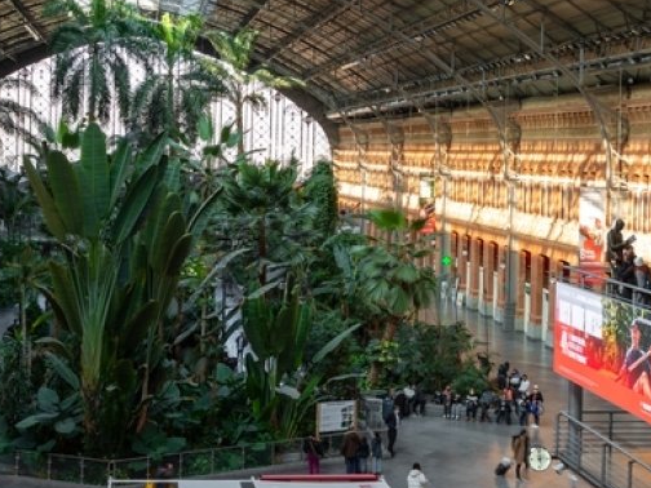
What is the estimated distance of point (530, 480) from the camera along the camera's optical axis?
27977 mm

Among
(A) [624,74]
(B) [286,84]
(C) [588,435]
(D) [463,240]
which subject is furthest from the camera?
(B) [286,84]

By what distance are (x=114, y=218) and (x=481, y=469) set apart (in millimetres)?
9453

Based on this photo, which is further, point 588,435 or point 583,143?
point 583,143

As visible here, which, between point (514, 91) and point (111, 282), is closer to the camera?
point (111, 282)

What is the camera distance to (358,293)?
117 ft

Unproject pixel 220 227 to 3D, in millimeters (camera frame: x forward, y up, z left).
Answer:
(34095, 403, 2600)

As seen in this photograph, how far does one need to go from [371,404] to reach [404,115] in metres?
44.7

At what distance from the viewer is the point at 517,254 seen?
52.8m

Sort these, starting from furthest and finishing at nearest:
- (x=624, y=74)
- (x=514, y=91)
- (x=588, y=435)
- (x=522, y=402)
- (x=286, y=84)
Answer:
(x=286, y=84) → (x=514, y=91) → (x=624, y=74) → (x=522, y=402) → (x=588, y=435)

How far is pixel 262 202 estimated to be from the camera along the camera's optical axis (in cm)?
3222

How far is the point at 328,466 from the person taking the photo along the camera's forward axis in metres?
27.4

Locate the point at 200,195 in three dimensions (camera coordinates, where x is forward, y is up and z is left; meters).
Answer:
(36.82, 1.30, 3.32)

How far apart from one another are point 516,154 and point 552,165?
4744 millimetres

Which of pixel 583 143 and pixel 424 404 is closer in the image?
pixel 424 404

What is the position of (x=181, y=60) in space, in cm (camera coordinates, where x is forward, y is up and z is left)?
(4715, 634, 492)

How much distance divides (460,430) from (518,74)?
663 inches

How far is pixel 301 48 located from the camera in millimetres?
70411

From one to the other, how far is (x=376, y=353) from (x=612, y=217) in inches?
388

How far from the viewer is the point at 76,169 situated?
2462 centimetres

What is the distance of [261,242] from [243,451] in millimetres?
6362

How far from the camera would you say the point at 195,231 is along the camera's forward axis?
29.1 meters

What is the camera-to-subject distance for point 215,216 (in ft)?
110
